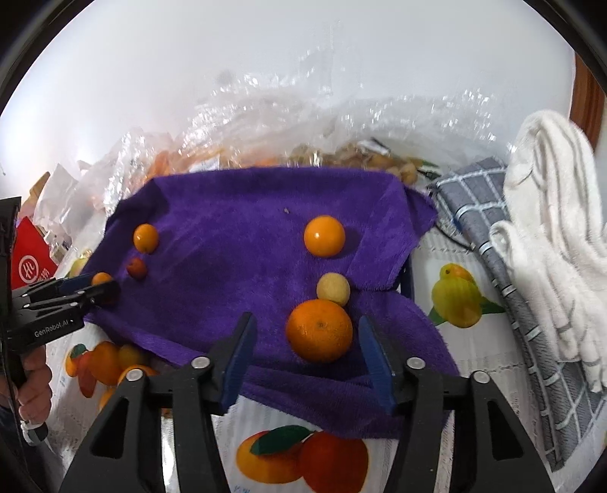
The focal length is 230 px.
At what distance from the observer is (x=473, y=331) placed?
0.144 m

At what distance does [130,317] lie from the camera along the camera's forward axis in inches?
6.65

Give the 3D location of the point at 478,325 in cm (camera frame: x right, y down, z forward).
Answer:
(13.7, 5.5, 14.6)

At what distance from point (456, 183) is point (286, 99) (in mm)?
220

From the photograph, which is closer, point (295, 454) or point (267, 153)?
point (295, 454)

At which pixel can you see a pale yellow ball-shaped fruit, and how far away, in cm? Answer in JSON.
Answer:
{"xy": [333, 289], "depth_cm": 15.4}

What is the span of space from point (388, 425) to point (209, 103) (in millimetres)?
407

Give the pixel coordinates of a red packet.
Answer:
[32, 258]

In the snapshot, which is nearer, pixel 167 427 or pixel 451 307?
pixel 167 427

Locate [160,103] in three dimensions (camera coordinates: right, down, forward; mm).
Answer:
(-267, -280, 290)

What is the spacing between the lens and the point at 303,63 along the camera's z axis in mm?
197

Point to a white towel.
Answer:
[554,227]

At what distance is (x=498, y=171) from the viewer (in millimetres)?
190

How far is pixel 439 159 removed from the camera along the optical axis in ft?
0.815

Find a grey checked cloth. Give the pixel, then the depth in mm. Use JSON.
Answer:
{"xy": [501, 267], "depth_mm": 143}

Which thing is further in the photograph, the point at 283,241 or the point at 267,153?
the point at 267,153

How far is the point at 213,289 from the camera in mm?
186

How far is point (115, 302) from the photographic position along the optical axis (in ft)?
0.587

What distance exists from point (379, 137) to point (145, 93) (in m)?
0.425

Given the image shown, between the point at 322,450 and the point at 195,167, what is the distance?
0.341m

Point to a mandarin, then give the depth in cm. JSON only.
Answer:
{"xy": [320, 330], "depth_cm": 12.9}

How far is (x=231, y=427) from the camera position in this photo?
0.119 metres
